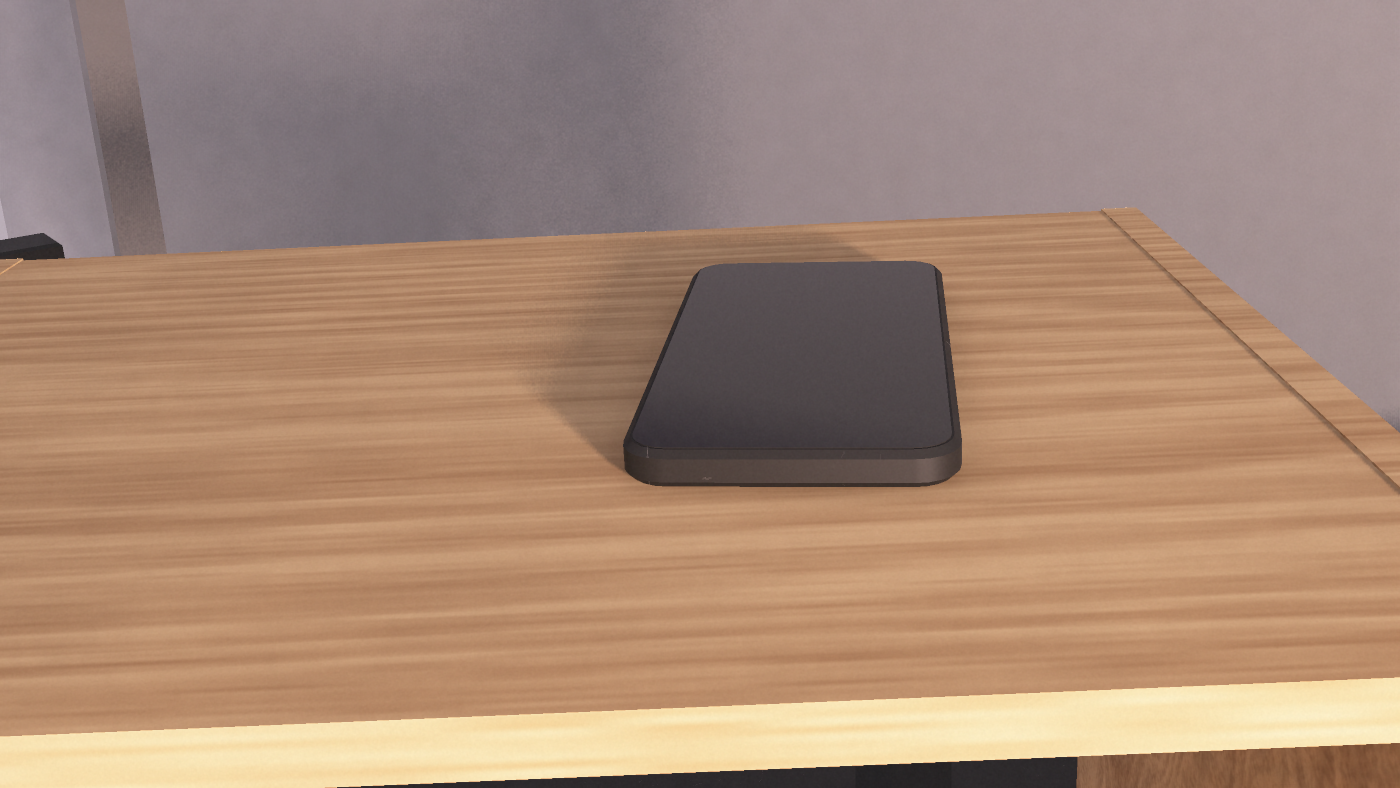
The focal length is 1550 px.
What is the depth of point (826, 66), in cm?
306.4
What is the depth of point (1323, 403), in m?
0.33
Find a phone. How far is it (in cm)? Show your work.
Location: (802, 380)
Edge pixels: (652, 374), (953, 374)
Size in pixels = 953 - 652 = 301 px
Actual size ≈ 6.7 cm
Distance = focal length * actual size / size in pixels = 1550 * 6.7 / 301 = 34.5 cm
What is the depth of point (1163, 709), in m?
0.23
